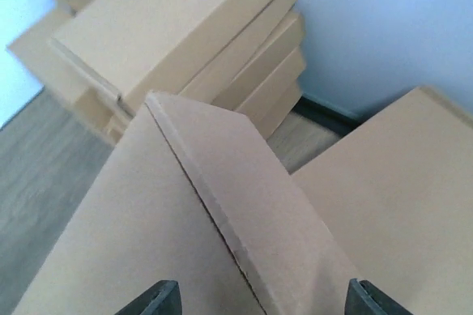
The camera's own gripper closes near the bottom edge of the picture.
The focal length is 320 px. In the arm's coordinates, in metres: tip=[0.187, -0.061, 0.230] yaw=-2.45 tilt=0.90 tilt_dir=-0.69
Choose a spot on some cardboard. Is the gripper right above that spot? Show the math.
Cardboard: pixel (287, 36)
Going straight down, the gripper lands at: (262, 301)
Gap right in the picture ≈ -0.005 m, ignoring height (the point only appears right of the landing spot because of the viewpoint)
Gap up in the picture ≈ 0.272 m
Picture right, in the arm's axes = (cos(yaw), sin(yaw)) = (cos(-2.45), sin(-2.45)) = (-0.770, -0.638)
Picture up, in the arm's axes = (-sin(yaw), cos(yaw)) = (0.638, -0.770)
Move = gap right * picture right + gap up * picture up = -0.005 * (-0.770, -0.638) + 0.272 * (0.638, -0.770) = (0.177, -0.206) m
Target = tip + move = (0.187, -0.061) + (0.177, -0.206) = (0.364, -0.267) m
Distance to move = sqrt(0.177^2 + (-0.206)^2) = 0.272 m
Lined up (within 0.02 m)? 0.272 >= 0.02, so no
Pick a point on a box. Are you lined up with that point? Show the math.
Box: pixel (134, 43)
Going straight down, the gripper lands at: (262, 301)
Gap right in the picture ≈ -0.123 m
Gap up in the picture ≈ 0.208 m
Picture right, in the arm's axes = (cos(yaw), sin(yaw)) = (cos(-2.45), sin(-2.45)) = (-0.770, -0.638)
Picture up, in the arm's axes = (-sin(yaw), cos(yaw)) = (0.638, -0.770)
Move = gap right * picture right + gap up * picture up = -0.123 * (-0.770, -0.638) + 0.208 * (0.638, -0.770) = (0.227, -0.082) m
Target = tip + move = (0.187, -0.061) + (0.227, -0.082) = (0.414, -0.143) m
Distance to move = sqrt(0.227^2 + (-0.082)^2) = 0.241 m
Lined up (within 0.02 m)? 0.241 >= 0.02, so no
